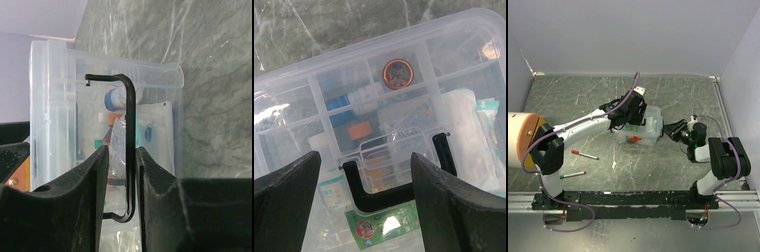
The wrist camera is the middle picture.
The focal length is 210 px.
The physical width of the red round tin @ (398, 74) comes out to 1.0 inches.
Looking through the camera, the red round tin @ (398, 74) is about 6.6 inches away.
Between the red round tin @ (398, 74) and the green-labelled pack @ (387, 223), the distance is 4.5 inches.
